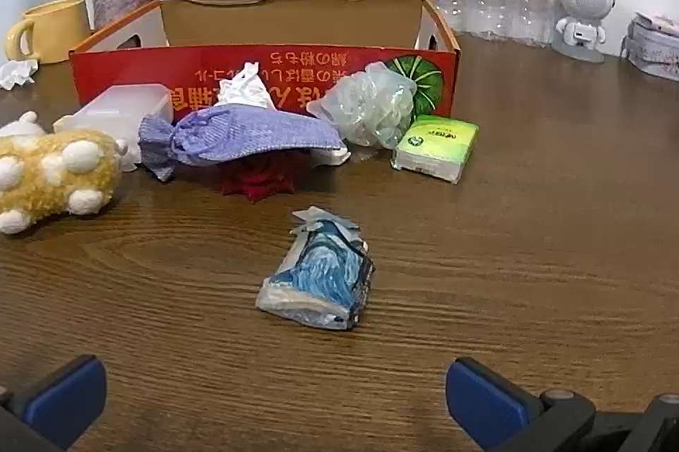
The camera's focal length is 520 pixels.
Operator: If paint floods the photo upward from the bottom, does the white tissue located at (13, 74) stay clear of it longer than the green tissue pack?
Robot: Yes
Operator: If a visual-servo error is the white tissue's pixel position minus the green tissue pack's, does the x part of that error point left or right?
Robot: Left
Operator: If the white tissue and the green tissue pack traded places, would the green tissue pack end up to the right or left of the white tissue?
Robot: Left
Operator: Would the green tissue pack have a smaller row number than the white tissue in an image array where row 0 is the top?
Robot: No
Operator: Would cropping away the left half of this picture keep the part of the red cardboard box located at (188, 65) in view?
Robot: No
